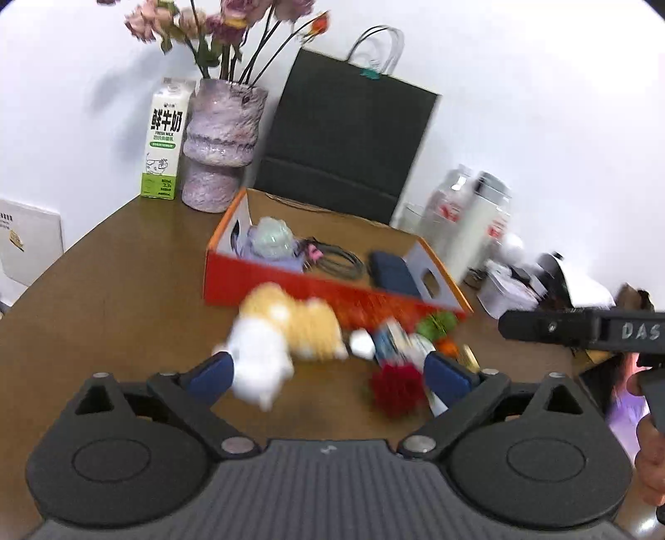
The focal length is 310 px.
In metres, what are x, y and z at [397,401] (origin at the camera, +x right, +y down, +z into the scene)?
(0.066, 0.121, 0.284)

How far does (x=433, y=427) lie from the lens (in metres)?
0.067

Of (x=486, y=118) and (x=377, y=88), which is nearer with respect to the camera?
(x=377, y=88)

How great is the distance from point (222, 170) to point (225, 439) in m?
0.518

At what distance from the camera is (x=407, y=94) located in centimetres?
44.0

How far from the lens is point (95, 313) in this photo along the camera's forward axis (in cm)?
26.3

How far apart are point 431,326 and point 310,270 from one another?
0.198 metres

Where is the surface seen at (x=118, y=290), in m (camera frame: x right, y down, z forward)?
(-0.248, 0.015, 0.303)

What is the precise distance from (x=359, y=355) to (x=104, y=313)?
0.953 ft

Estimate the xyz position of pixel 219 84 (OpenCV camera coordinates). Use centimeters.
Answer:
(-17.7, -30.7, 40.1)

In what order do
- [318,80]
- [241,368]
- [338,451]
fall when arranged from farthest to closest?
[318,80] > [241,368] > [338,451]

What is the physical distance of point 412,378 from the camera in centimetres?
29.6

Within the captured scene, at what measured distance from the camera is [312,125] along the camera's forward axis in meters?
0.466

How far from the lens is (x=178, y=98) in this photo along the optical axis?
1.406 ft

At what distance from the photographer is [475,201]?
0.513m

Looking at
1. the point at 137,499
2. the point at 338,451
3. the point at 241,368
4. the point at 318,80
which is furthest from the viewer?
the point at 318,80

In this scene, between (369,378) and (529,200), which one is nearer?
(369,378)

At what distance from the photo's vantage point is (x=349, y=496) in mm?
46

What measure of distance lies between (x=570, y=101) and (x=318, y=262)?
2.417ft

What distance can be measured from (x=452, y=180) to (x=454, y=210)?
0.229 ft

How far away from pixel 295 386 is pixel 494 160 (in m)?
0.629

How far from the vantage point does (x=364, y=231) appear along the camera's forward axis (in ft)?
1.785

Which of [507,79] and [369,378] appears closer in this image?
[369,378]
